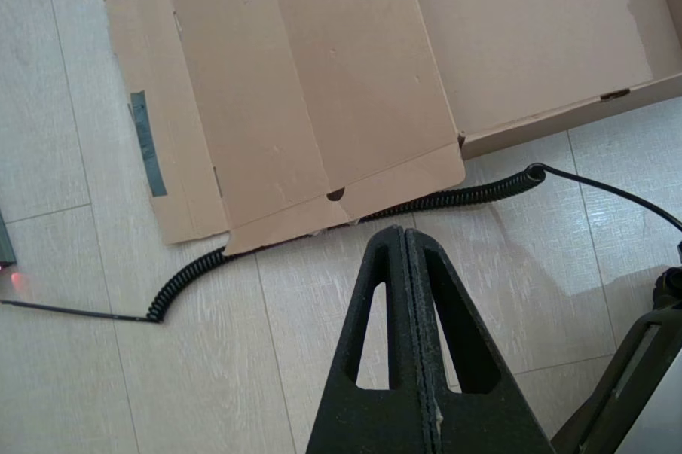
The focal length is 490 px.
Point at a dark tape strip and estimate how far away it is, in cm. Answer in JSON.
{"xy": [137, 99], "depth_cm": 67.2}
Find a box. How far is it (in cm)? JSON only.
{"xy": [295, 82], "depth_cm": 60.1}
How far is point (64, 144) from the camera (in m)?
0.684
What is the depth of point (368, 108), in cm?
55.5
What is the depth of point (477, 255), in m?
0.627
